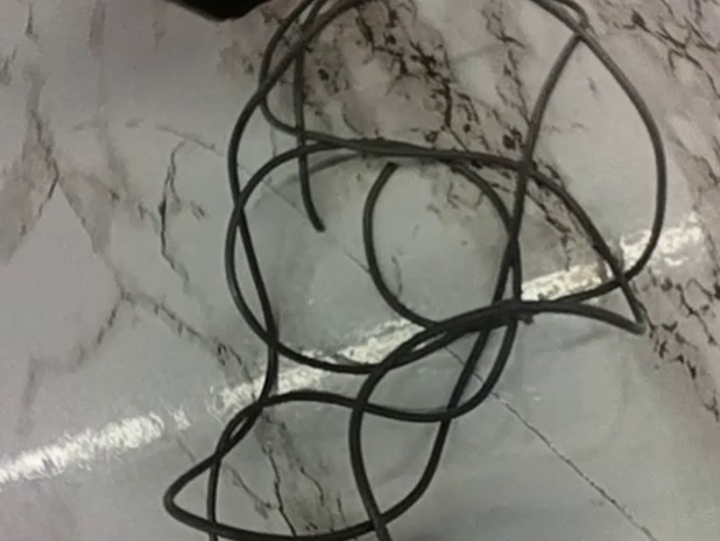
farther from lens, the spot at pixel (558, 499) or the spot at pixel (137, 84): The spot at pixel (137, 84)
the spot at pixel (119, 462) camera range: 127 millimeters
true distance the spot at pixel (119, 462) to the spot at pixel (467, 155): 110 millimeters
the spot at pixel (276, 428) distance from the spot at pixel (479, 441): 44 millimeters
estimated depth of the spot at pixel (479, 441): 111 millimeters
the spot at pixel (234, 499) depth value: 120 millimeters
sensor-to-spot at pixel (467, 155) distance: 117 millimeters
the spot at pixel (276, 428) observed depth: 120 millimeters
